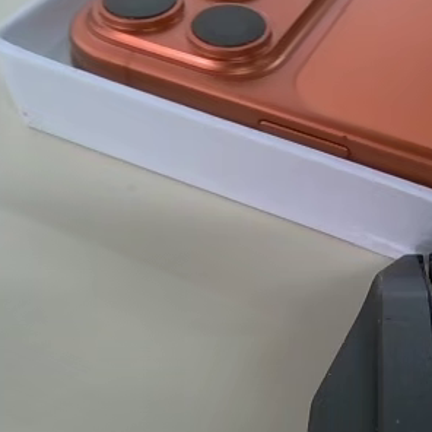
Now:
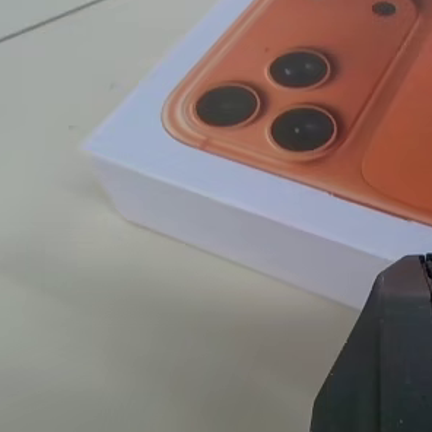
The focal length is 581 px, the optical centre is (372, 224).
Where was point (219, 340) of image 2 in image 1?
[147, 257]
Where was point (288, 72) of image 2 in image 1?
moved
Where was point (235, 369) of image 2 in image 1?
[168, 290]
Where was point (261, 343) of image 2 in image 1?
[198, 258]
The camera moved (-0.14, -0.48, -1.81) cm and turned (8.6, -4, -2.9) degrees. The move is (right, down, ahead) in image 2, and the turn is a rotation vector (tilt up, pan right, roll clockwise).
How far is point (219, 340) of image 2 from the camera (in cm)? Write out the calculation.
Same point in image 1: (147, 257)
Lens distortion: small
With the camera's turn undone = (147, 257) rotated by (-8.6, 4, 2.9) degrees = (185, 334)
Shift in x = 185 - 219 = -34 px
Pixels from centre = 185 - 372 = -187 px
Depth = (focal length * move right - pixels from centre * move ahead) / shift = (581 * (-0.14) - (-187) * (-1.81)) / (-34) = (-81.34 - 338.47) / (-34) = -419.81 / (-34) = 12.3 cm
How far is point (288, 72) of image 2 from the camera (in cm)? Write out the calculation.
Same point in image 1: it moved, so can't triangulate
Estimated depth ~ 13.2 cm
